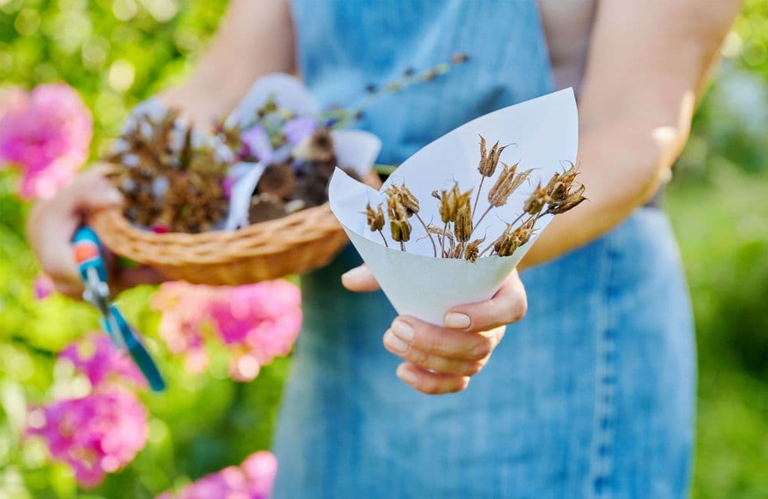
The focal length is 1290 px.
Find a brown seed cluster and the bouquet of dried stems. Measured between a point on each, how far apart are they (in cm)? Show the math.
Brown seed cluster: pixel (468, 216), depth ≈ 89.7 cm
Bouquet of dried stems: pixel (465, 206), depth ≈ 89.1 cm
Gap in the image plane ≈ 0.7 cm
Depth gap = 89.7 − 89.1 = 0.6 cm
Straight-line distance = √(gap in the image plane² + depth gap²) = √(0.7² + 0.6²) = 0.9 cm
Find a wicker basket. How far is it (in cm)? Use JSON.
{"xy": [230, 248], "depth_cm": 116.5}
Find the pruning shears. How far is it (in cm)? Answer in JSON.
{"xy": [107, 308], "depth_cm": 129.5}
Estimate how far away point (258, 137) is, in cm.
129.9
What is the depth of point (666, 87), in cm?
114.9
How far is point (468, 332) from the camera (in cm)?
96.7
